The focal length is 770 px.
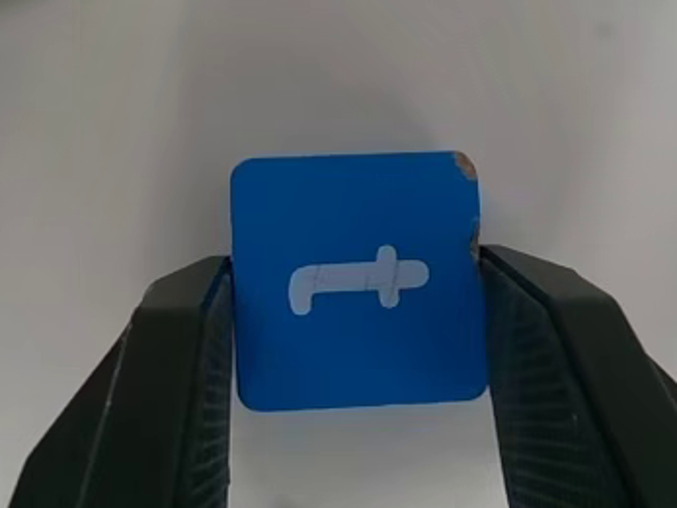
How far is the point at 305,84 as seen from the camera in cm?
10.7

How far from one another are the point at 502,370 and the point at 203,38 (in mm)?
59

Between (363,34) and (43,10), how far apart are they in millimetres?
44

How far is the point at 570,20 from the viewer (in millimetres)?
110

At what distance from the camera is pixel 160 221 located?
107 mm

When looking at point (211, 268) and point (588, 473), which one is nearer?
point (588, 473)

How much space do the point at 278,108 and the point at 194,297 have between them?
38 mm

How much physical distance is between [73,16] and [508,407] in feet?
0.244

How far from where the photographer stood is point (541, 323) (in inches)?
3.00

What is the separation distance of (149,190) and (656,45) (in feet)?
0.248

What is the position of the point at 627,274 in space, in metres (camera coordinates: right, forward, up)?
(0.041, 0.111, -0.003)

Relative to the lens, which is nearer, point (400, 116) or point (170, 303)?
point (170, 303)

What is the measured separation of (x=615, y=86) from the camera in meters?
0.111

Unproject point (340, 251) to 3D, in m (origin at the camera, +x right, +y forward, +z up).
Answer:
(0.000, 0.095, 0.000)

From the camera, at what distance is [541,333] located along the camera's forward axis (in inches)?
2.99

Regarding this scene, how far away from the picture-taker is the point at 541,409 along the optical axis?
7.6 cm

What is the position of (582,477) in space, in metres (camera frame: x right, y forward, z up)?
(0.021, 0.067, -0.019)

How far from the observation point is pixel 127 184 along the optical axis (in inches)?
4.15

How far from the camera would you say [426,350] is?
3.76 inches

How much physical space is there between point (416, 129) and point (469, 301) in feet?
0.090

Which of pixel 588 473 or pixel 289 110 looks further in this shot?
pixel 289 110
